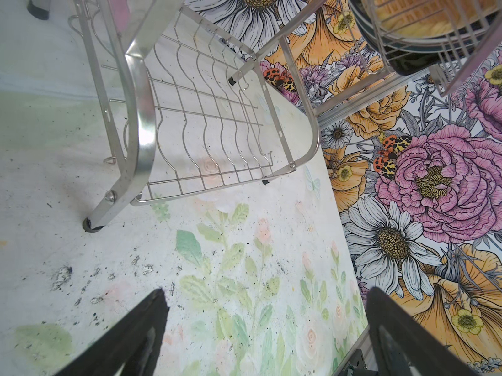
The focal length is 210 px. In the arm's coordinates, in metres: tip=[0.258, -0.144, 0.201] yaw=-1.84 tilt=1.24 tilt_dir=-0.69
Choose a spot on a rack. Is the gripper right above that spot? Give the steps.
Rack: pixel (192, 122)
Spot straight below the gripper: (110, 318)
Gap right in the picture ≈ 0.028 m
Gap up in the picture ≈ 0.264 m
Picture right, in the arm's axes = (cos(yaw), sin(yaw)) = (cos(-1.84), sin(-1.84)) = (-0.266, -0.964)
Picture up, in the arm's axes = (-sin(yaw), cos(yaw)) = (0.964, -0.266)
Move = gap right · picture right + gap up · picture up = 0.028 · (-0.266, -0.964) + 0.264 · (0.964, -0.266) = (0.247, -0.097) m
Target = tip + move = (0.258, -0.144) + (0.247, -0.097) = (0.505, -0.241) m
Length of the move = √(0.247² + (-0.097)²) = 0.265 m
Lined up (within 0.02 m)? 0.265 ≥ 0.02, so no
